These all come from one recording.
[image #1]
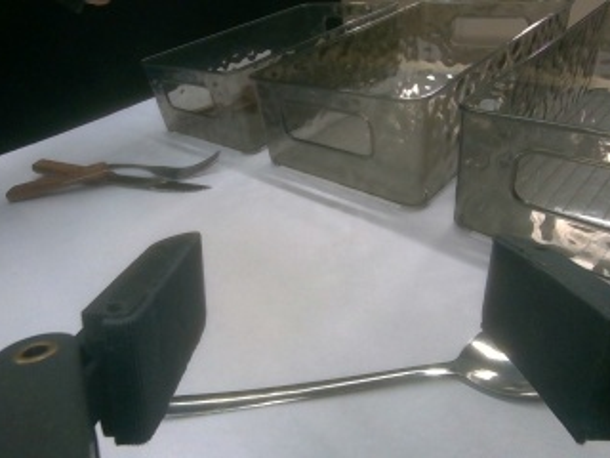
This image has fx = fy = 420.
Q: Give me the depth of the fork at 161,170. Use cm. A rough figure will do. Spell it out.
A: thirty-eight centimetres
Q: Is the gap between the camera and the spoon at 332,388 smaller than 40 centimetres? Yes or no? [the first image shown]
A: yes
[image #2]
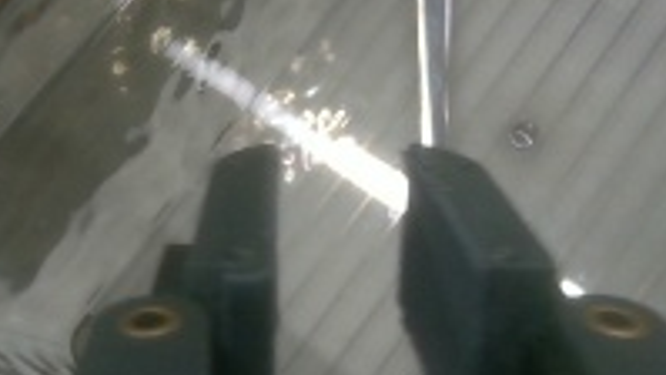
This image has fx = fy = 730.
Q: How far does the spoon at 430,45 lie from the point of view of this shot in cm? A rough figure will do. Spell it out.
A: twenty-two centimetres
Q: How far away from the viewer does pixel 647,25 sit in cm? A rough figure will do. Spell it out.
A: twenty-one centimetres
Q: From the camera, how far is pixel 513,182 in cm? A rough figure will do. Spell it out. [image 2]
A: twenty centimetres
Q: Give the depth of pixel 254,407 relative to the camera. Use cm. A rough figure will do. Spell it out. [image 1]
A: eighteen centimetres
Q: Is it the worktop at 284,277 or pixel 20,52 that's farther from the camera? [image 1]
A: pixel 20,52
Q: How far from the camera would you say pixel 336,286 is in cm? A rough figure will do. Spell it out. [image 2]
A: twenty centimetres
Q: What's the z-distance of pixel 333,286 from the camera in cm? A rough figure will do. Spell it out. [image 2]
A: twenty centimetres
